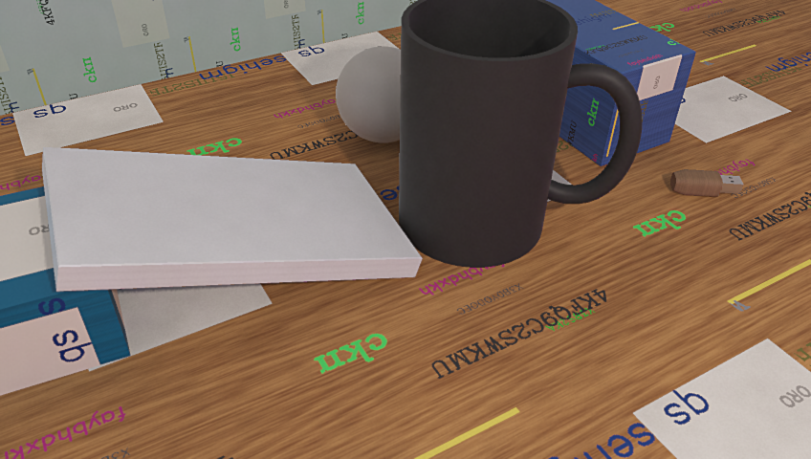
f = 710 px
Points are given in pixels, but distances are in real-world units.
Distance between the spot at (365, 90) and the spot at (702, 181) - 19.3 cm
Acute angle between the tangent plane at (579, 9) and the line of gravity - 90°
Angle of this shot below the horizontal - 39°
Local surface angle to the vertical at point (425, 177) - 0°
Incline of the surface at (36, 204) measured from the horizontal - 0°
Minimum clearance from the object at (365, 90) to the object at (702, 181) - 14.4 cm
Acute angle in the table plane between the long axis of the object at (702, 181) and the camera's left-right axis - 5°
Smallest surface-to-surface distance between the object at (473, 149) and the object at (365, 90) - 2.9 cm
